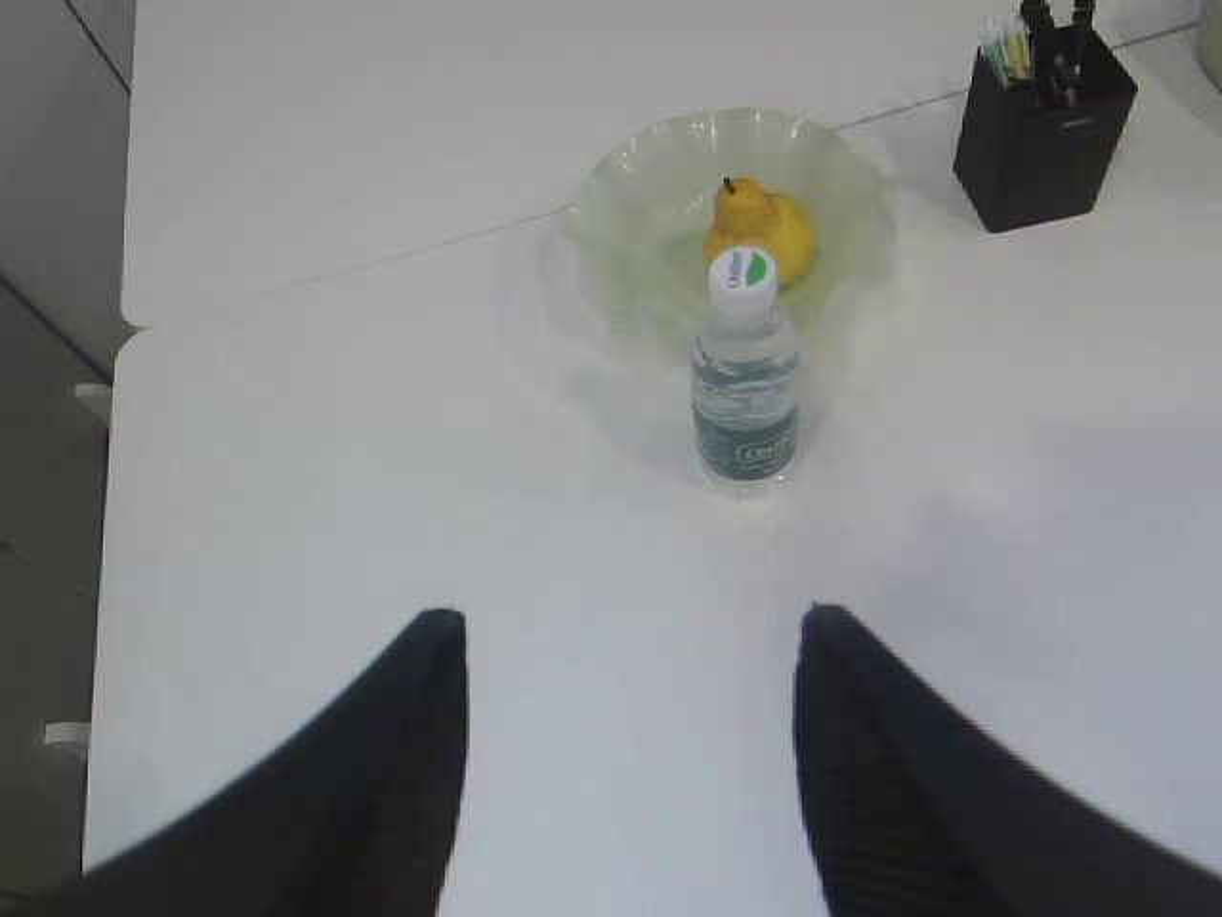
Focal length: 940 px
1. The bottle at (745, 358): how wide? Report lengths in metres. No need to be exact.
0.05 metres
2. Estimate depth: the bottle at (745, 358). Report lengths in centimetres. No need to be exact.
46 centimetres
